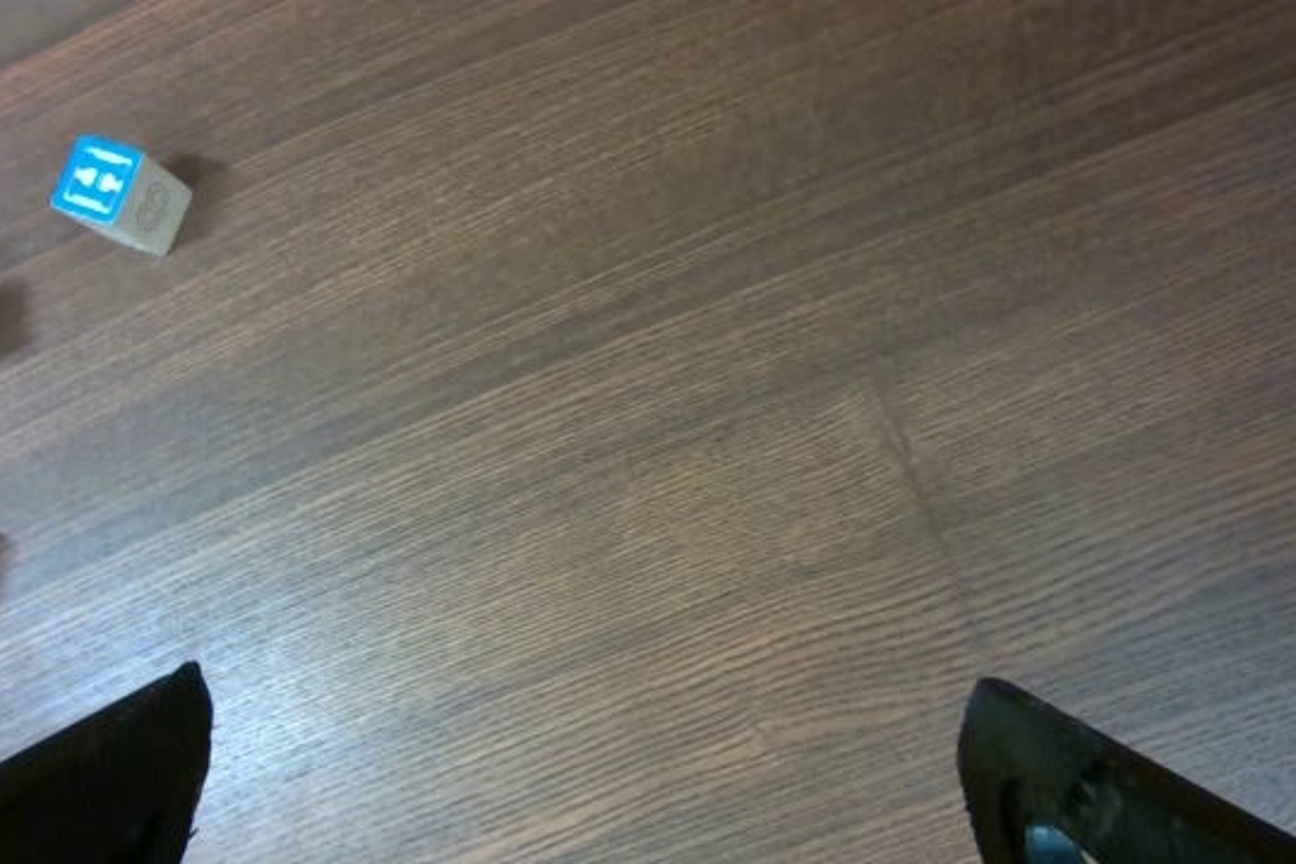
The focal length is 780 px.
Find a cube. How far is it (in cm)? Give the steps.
Location: (121, 195)
Edges: (106, 234), (140, 154)
Size in the image = √((140 − 106)² + (234 − 154)²) = 87 px
Real size ≈ 3.2 cm
Depth = focal length × real size / size in the image = 780 × 3.2 / 87 = 28.7 cm
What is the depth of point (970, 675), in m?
0.239
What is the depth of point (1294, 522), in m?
0.234
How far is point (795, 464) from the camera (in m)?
0.259
